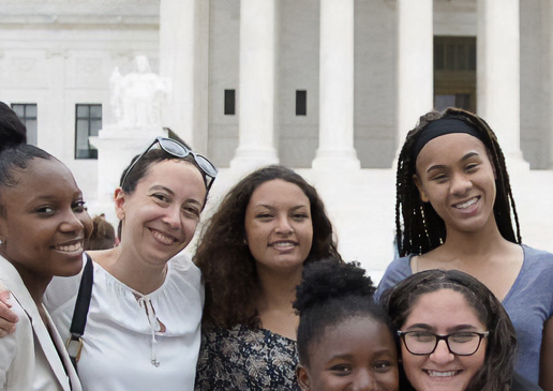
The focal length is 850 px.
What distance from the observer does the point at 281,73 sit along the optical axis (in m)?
33.0

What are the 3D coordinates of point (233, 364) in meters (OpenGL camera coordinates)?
(-0.17, -0.66, -3.30)

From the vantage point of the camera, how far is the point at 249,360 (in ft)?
10.8

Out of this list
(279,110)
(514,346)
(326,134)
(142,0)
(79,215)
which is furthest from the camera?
(142,0)

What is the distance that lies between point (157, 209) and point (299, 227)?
614 mm

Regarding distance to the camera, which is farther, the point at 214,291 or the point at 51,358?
the point at 214,291

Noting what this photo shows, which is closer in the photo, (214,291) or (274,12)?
(214,291)

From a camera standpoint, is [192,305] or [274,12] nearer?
[192,305]

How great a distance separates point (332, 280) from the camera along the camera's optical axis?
2.50 metres

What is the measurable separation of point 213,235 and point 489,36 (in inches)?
1007

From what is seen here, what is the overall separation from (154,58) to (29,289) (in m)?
38.5

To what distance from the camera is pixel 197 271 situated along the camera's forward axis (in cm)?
359

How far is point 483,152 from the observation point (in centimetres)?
315

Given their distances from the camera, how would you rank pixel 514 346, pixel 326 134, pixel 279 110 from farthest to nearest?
pixel 279 110 > pixel 326 134 > pixel 514 346

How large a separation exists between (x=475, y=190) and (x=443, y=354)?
3.16 feet

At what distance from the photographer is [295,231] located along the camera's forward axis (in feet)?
11.4

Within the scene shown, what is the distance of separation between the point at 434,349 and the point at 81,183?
129ft

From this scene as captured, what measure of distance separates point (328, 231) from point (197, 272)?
598 millimetres

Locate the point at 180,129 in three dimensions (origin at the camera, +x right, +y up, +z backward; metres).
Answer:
(-3.15, 2.17, -28.73)

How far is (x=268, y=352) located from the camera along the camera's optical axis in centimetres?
330

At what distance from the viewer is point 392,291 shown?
8.20ft

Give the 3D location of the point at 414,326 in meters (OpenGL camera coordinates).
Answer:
(0.38, -0.36, -2.35)

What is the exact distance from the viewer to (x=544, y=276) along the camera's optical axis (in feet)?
9.93
